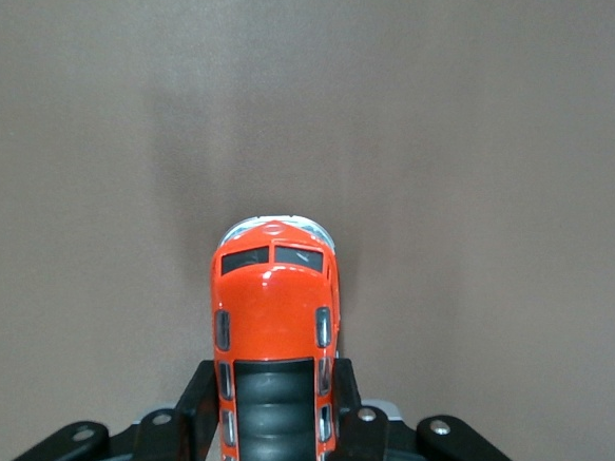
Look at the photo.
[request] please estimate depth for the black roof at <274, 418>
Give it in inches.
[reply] It's about 5.6 in away.
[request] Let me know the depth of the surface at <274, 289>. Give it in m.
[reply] Roughly 0.141 m.
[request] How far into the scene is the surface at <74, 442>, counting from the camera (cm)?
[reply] Its depth is about 10.4 cm.
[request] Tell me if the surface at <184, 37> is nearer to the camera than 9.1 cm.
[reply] no
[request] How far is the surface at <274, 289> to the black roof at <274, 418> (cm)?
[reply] The distance is about 4.5 cm.
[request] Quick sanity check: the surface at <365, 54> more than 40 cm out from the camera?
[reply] no
